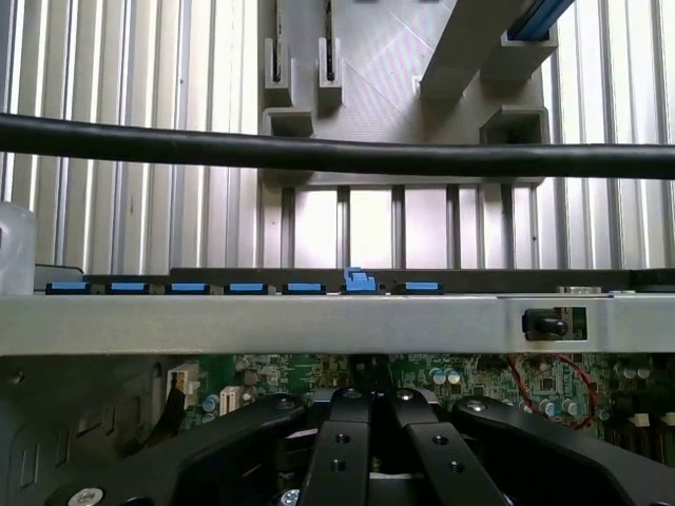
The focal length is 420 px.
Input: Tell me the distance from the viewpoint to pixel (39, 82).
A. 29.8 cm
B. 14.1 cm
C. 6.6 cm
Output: A
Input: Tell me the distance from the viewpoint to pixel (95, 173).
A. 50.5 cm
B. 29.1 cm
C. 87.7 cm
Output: B
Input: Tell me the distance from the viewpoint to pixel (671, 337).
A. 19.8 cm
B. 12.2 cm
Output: B
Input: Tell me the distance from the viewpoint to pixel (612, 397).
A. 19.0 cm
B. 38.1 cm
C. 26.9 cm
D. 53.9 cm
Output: C
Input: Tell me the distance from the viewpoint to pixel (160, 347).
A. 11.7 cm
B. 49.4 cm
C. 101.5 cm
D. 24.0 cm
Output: A
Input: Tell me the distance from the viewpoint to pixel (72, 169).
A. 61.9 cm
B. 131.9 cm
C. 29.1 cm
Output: C
